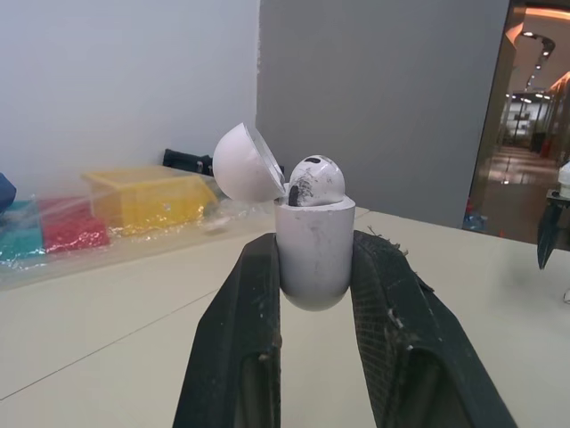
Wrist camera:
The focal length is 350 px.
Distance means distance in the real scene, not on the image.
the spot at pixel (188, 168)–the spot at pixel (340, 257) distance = 66.3 cm.
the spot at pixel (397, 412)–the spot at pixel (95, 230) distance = 47.9 cm.
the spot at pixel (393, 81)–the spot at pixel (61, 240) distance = 73.3 cm.
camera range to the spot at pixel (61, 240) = 42.5 cm.
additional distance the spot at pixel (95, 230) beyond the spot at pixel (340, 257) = 37.2 cm.
